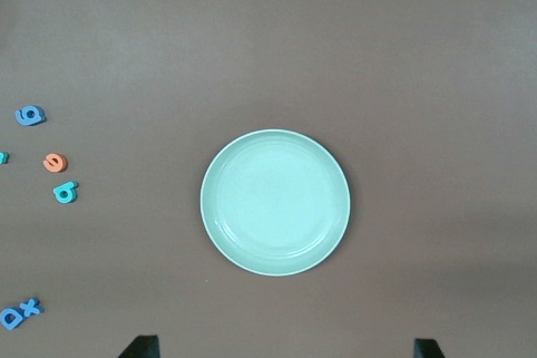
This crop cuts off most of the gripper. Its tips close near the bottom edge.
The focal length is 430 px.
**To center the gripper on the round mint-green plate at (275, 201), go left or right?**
left

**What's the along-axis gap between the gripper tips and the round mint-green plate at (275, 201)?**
17 in

